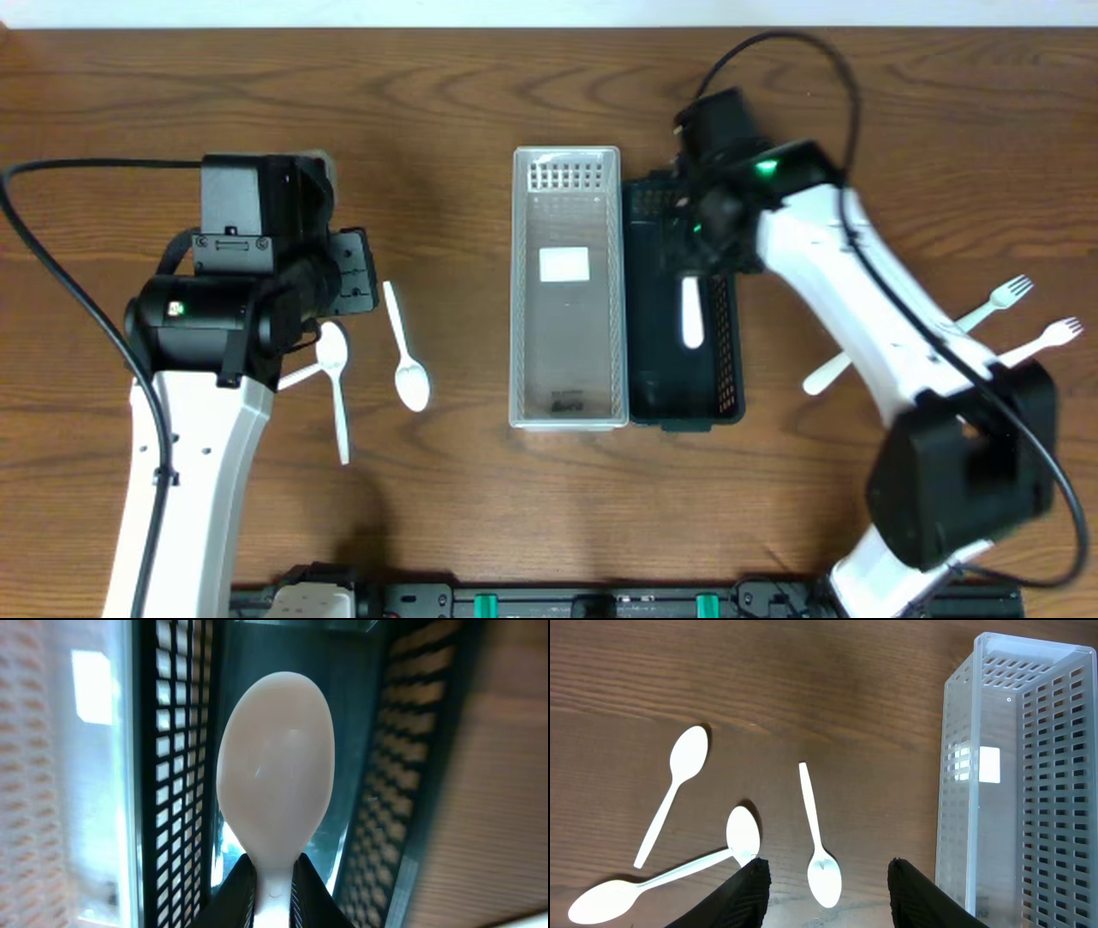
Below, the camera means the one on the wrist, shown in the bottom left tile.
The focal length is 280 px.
> Tell me the distance between the camera and the black slotted bin seen at column 176, row 748.
143 mm
> Camera distance of point column 504, row 909?
209 mm
> Please compute the straight-line distance between point column 338, row 804 and the black slotted bin seen at column 176, row 748.
116 mm
